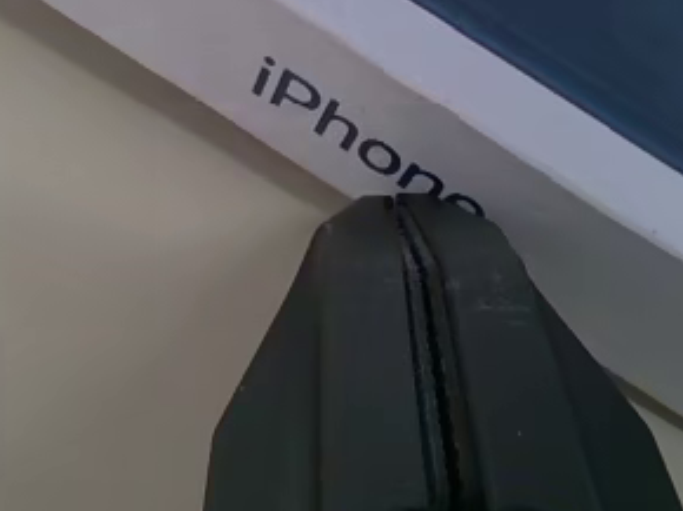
**The spot at pixel column 248, row 441 is how far from the camera? Use a full sentence.**
The camera sees the spot at pixel column 248, row 441 at a depth of 0.067 m.

**I want to know how far the white blue-topped cardboard lid near column 333, row 27 is from the camera. Use a full sentence.**
From the lens, the white blue-topped cardboard lid near column 333, row 27 is about 0.081 m away.

**Which object lies further away from the lens, the spot at pixel column 561, row 406 or the spot at pixel column 227, row 140? Use a full sentence.**
Of the spot at pixel column 561, row 406 and the spot at pixel column 227, row 140, the one sitting further away is the spot at pixel column 227, row 140.

**Estimate the distance that separates the white blue-topped cardboard lid near column 333, row 27 and the spot at pixel column 479, row 201. Use a full sentence.**
The 3D distance between the white blue-topped cardboard lid near column 333, row 27 and the spot at pixel column 479, row 201 comes to 0.022 m.

**please estimate depth for the spot at pixel column 279, row 123
Use a full sentence.**
Looking through the camera, the spot at pixel column 279, row 123 is about 0.092 m away.

**What's the camera's distance to the spot at pixel column 38, row 394? Use a full sentence.**
The distance between the lens and the spot at pixel column 38, row 394 is 0.091 m.

**Let me know the depth of the spot at pixel column 479, row 201. Use a full sentence.**
Looking through the camera, the spot at pixel column 479, row 201 is about 0.088 m away.

